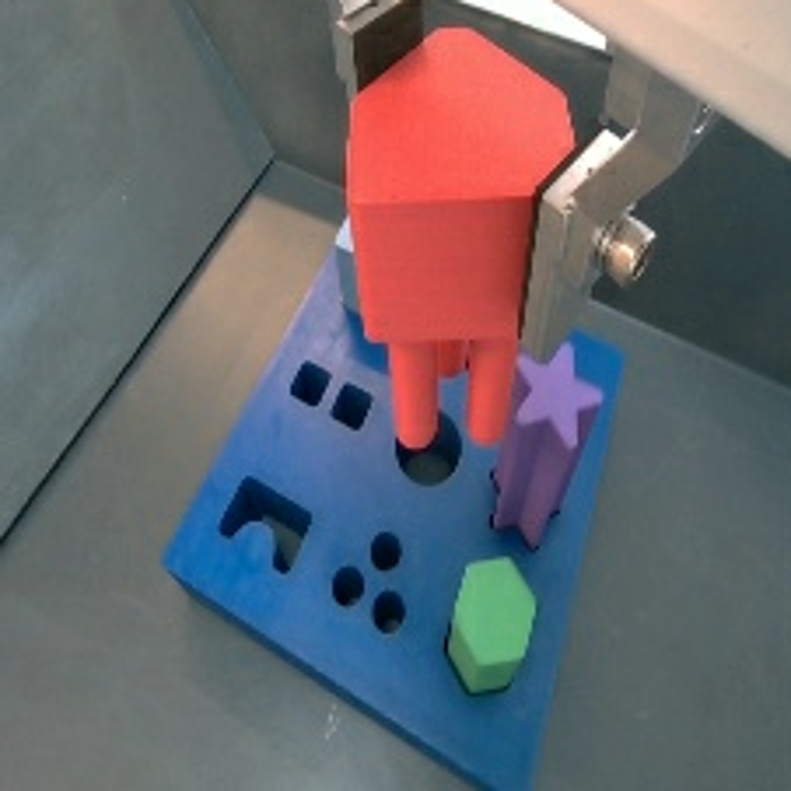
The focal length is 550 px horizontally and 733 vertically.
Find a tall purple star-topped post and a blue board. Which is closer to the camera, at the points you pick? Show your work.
Tall purple star-topped post: at (554, 414), depth ≈ 25.5 cm
Blue board: at (348, 551), depth ≈ 32.6 cm
Depths: 25.5 < 32.6
Closer to the camera: tall purple star-topped post
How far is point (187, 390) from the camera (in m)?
0.428
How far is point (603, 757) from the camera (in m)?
0.326
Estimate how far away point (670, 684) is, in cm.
34.4
